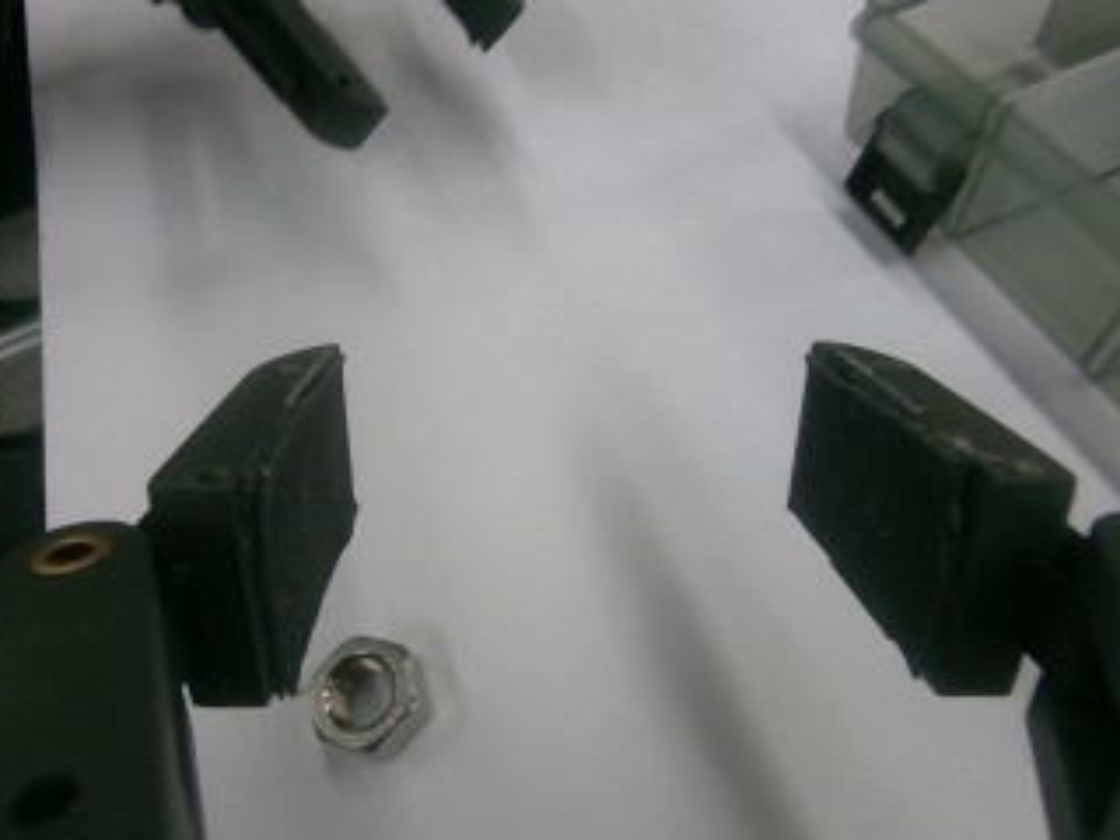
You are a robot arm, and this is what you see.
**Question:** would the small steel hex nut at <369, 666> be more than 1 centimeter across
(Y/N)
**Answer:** Y

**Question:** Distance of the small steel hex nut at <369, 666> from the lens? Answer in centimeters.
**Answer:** In this image, the depth of the small steel hex nut at <369, 666> is roughly 15.5 centimeters.

